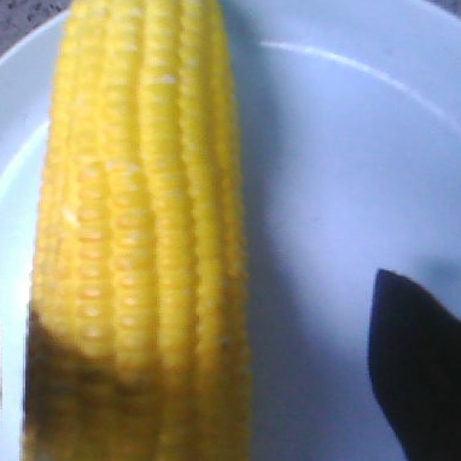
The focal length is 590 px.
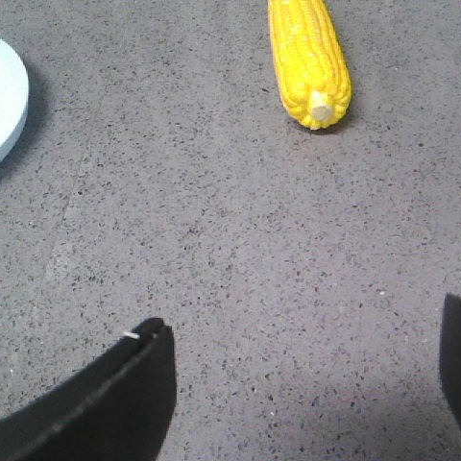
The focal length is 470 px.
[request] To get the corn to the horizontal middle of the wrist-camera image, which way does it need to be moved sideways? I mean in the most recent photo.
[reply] left
